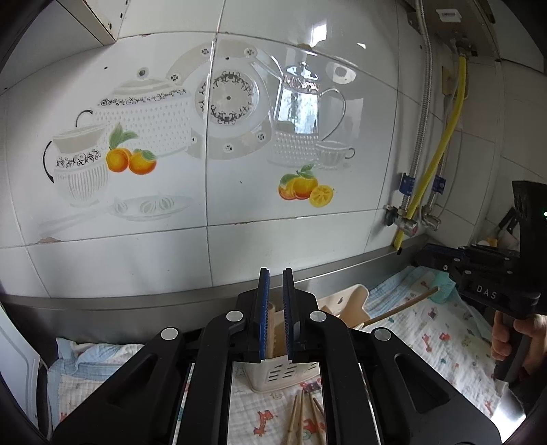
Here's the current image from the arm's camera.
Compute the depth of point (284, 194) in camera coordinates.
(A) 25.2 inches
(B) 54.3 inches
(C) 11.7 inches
C
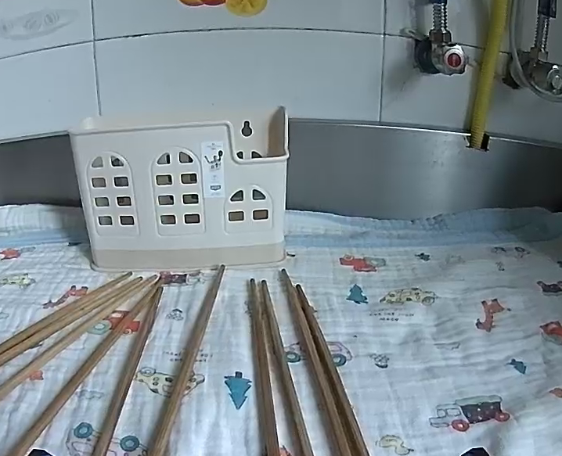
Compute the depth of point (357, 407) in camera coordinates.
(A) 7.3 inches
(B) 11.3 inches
B
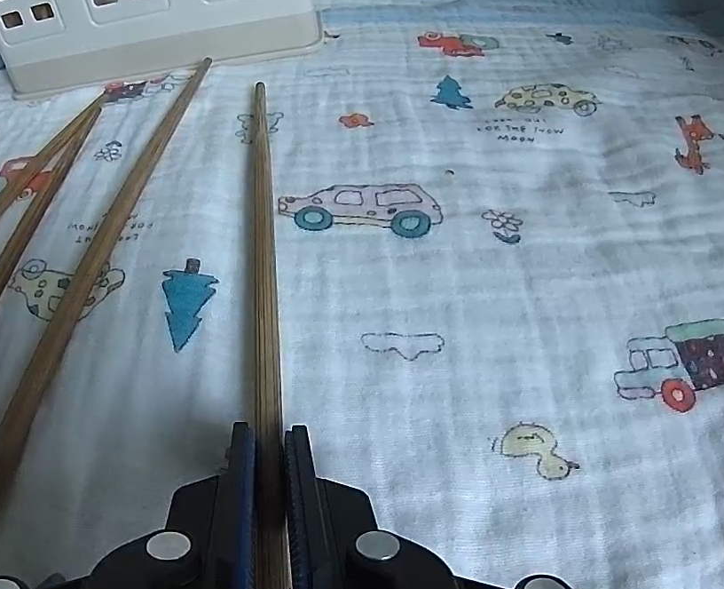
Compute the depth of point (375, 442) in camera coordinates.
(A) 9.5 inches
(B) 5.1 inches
B
